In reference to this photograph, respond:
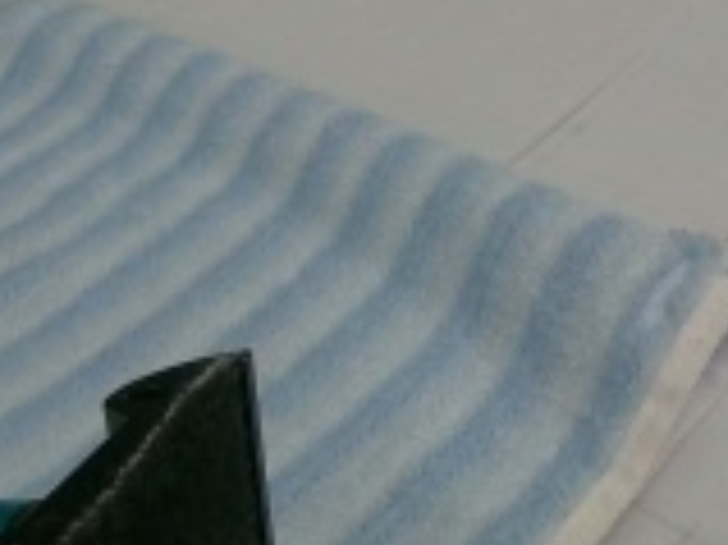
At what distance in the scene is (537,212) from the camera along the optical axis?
0.739ft

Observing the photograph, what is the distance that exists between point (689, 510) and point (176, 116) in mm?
186

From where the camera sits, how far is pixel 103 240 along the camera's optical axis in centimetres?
25.8

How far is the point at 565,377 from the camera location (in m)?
0.195

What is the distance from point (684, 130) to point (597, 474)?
10.8 cm

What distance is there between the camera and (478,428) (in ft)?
0.623

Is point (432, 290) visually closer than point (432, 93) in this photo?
Yes

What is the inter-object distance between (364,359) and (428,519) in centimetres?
4.4

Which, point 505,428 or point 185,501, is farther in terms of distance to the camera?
point 505,428

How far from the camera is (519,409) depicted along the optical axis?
191mm

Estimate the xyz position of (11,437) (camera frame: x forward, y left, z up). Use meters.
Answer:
(0.215, 0.070, -0.034)

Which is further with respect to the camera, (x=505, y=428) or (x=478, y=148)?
(x=478, y=148)

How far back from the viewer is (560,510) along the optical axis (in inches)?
6.78

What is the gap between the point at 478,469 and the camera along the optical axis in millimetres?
183

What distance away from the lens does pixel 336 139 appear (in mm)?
264

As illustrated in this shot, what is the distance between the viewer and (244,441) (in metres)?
0.102

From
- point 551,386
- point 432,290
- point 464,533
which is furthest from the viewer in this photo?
point 432,290

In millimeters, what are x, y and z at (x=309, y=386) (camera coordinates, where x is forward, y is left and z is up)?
(208, 10, -24)

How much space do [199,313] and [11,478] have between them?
5.1 cm

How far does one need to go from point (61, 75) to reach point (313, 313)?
0.141 m

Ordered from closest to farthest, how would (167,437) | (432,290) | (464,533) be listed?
(167,437), (464,533), (432,290)

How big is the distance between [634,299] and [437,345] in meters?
0.042

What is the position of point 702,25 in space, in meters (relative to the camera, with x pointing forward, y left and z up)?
(0.280, -0.097, 0.071)
